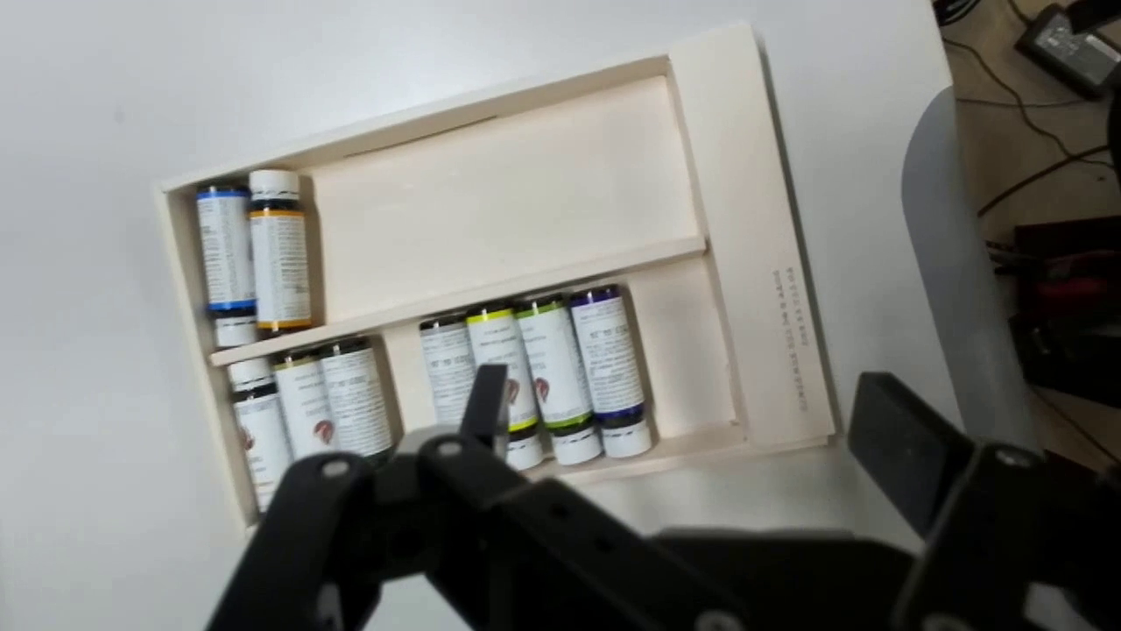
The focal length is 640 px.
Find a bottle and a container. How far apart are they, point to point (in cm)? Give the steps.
Bottle: at (278, 230), depth ≈ 31.5 cm
Container: at (543, 316), depth ≈ 29.9 cm
Gap in the image plane ≈ 13.7 cm
Depth gap = 31.5 - 29.9 = 1.6 cm
Straight-line distance = √(gap in the image plane² + depth gap²) = √(13.7² + 1.6²) = 13.8 cm
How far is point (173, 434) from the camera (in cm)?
35.4
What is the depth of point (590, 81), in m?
0.302
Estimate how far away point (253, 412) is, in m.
0.319
